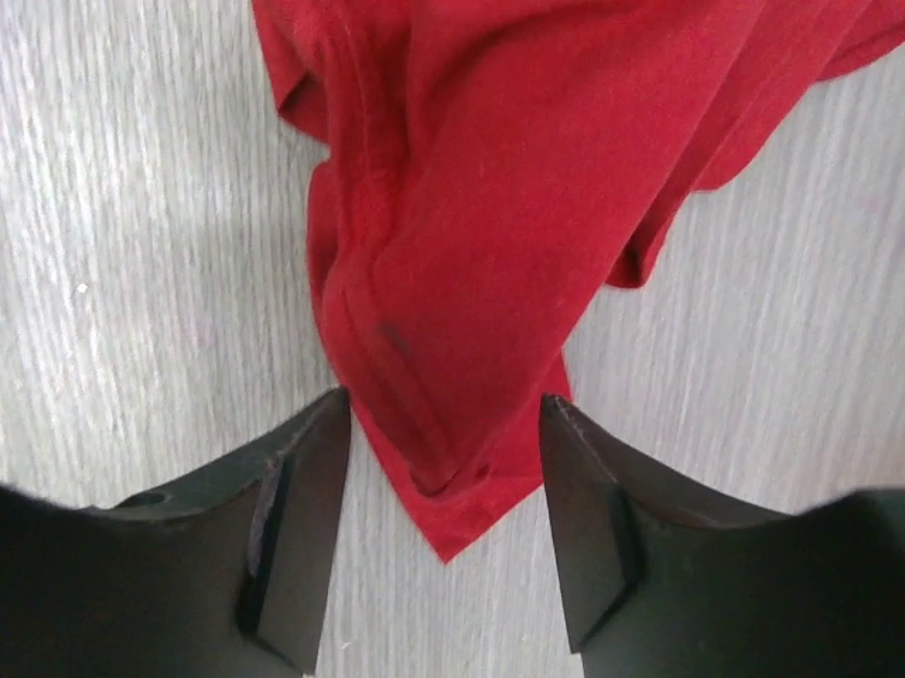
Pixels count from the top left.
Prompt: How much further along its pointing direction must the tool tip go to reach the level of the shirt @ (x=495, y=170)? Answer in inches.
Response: 1.2 in.

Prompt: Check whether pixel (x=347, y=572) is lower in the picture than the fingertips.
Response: Yes.

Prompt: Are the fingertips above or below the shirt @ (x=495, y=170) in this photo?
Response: Below.

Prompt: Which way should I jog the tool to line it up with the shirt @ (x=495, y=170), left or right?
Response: Right.

